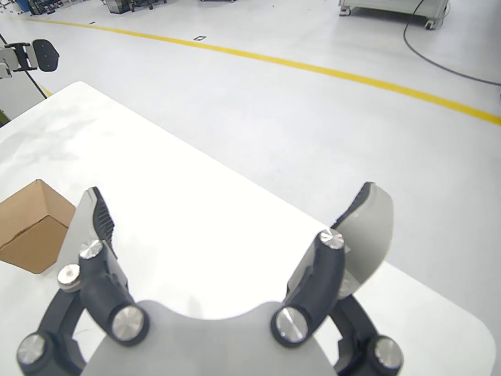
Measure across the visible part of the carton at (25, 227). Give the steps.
True size ≈ 11.3 cm
Edges: (11, 264), (43, 182)
Size in the image = sqrt((43 - 11)^2 + (264 - 182)^2) = 88 px
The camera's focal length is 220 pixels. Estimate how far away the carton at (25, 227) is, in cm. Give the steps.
Distance from the camera = focal length * true size / size in the image = 220 * 11.3 / 88 = 28.2 cm
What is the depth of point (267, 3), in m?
2.755
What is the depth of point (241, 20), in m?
2.464
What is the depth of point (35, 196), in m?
0.286
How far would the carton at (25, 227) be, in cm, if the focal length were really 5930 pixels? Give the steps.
Distance from the camera = focal length * true size / size in the image = 5930 * 11.3 / 88 = 761.5 cm
